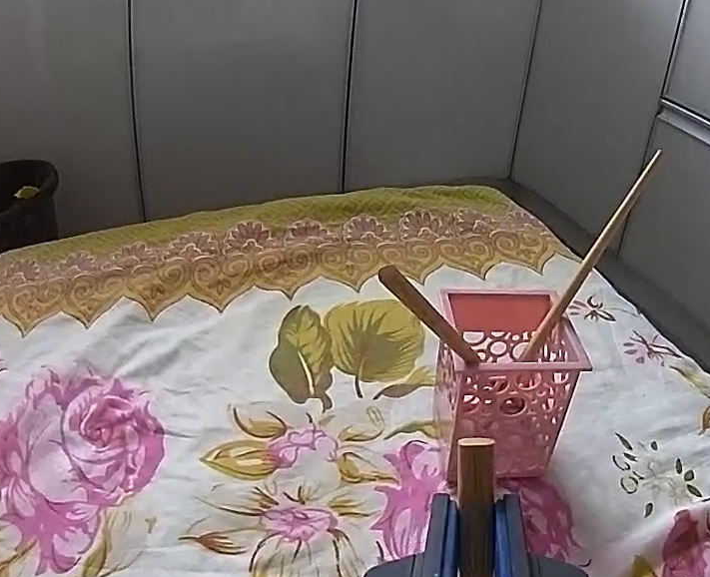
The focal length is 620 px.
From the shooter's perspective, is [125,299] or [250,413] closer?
[250,413]

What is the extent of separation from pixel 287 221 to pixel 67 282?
0.231 metres

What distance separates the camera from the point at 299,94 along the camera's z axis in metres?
1.106

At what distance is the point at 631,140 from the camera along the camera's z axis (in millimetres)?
997

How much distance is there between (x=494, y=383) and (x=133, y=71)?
90.1 cm

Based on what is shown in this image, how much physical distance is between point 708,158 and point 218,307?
766 mm

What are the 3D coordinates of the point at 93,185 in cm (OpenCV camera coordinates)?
(-48.2, -19.5, 104.5)

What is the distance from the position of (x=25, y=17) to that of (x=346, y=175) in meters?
0.707

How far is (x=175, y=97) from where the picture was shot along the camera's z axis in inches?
40.28

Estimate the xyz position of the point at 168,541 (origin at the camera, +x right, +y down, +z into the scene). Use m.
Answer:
(-0.116, 0.143, 0.330)

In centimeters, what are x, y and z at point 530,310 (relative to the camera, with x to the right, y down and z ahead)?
(11.1, 1.3, 37.9)

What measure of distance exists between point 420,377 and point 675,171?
705 mm

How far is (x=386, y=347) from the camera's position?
484 mm

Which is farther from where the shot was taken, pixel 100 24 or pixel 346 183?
pixel 346 183

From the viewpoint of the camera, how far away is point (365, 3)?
104.8 centimetres

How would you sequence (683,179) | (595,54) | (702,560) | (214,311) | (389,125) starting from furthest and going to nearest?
1. (389,125)
2. (595,54)
3. (683,179)
4. (214,311)
5. (702,560)

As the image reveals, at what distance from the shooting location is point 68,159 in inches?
39.40

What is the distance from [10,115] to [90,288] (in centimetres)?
60.4

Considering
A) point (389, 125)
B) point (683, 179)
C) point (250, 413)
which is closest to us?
point (250, 413)

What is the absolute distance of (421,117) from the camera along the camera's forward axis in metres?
1.224

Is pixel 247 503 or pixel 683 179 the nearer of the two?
pixel 247 503

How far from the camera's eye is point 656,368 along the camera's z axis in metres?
0.468

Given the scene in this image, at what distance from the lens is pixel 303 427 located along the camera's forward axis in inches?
16.21
